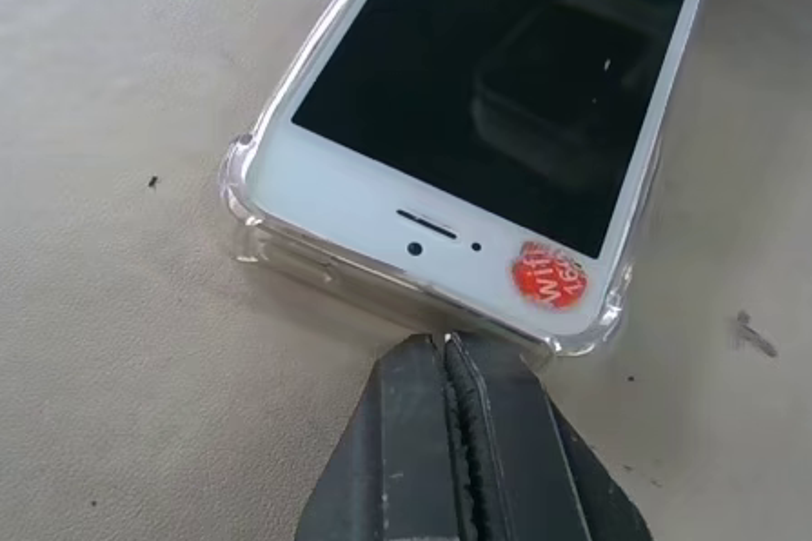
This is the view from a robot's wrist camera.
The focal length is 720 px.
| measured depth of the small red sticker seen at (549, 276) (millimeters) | 104 |
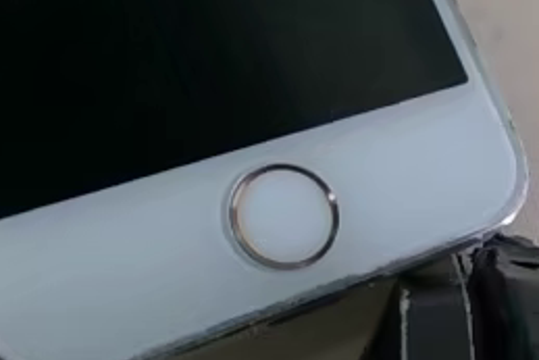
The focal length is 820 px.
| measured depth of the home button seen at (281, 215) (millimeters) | 87 |
